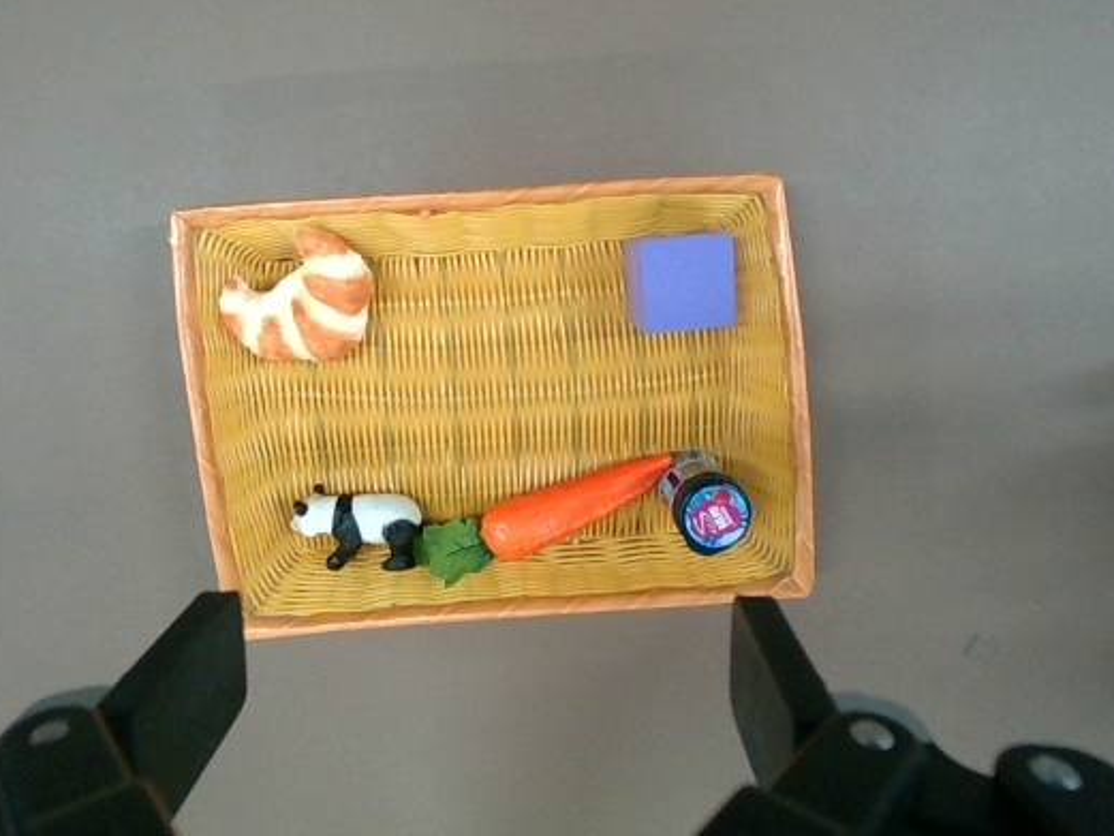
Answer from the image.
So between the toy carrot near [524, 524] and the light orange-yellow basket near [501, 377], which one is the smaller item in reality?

the toy carrot

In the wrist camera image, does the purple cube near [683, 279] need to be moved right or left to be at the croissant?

left

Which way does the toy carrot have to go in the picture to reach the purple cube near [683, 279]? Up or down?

up

